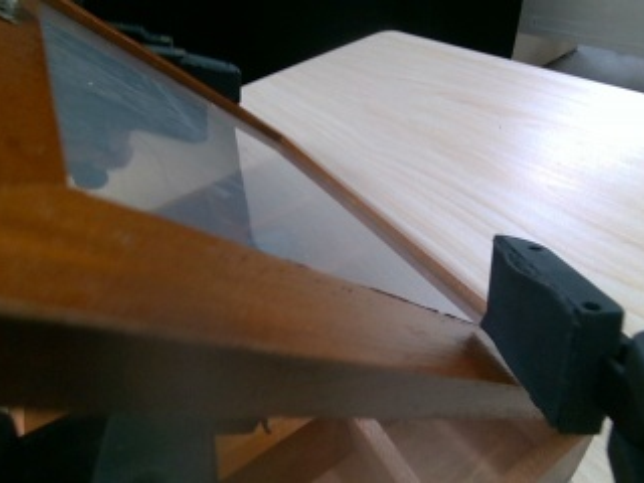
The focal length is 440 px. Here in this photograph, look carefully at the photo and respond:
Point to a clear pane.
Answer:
(228,190)

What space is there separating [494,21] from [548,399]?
151.6 centimetres

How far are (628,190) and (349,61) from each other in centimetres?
40.6

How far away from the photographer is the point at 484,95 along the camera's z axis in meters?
0.452

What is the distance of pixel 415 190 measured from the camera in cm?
35.3

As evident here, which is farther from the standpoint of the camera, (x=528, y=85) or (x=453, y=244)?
(x=528, y=85)

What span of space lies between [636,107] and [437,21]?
93.1 cm

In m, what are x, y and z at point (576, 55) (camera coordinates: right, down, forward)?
(1.190, -0.871, 1.954)

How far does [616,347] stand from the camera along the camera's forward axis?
6.8 centimetres

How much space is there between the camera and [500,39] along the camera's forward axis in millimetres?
1371

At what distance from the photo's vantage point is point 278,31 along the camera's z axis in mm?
949

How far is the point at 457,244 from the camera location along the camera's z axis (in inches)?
11.70

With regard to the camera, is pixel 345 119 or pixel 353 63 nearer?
pixel 345 119

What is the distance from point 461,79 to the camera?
0.489m

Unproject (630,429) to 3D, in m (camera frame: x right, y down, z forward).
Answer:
(0.046, 0.028, 0.061)

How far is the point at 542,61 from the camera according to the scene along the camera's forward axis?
6.190 ft

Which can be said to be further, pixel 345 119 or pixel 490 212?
pixel 345 119

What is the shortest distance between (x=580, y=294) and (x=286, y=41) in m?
1.011
